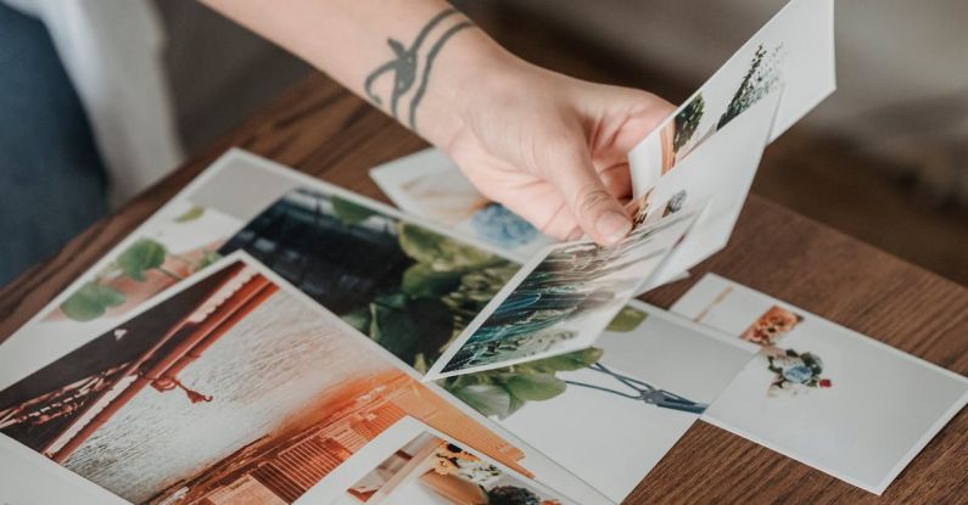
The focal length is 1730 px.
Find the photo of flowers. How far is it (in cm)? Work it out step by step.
Location: (561, 298)
Opposite edges: (427, 376), (695, 215)
Apparent size = sqrt((695 - 427)^2 + (376 - 215)^2) = 313 px
Actual size ≈ 12.0 cm
Distance from the camera = focal length * actual size / apparent size = 1730 * 12.0 / 313 = 66.3 cm
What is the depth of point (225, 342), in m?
0.686
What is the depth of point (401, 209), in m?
0.749
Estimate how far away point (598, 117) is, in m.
0.727
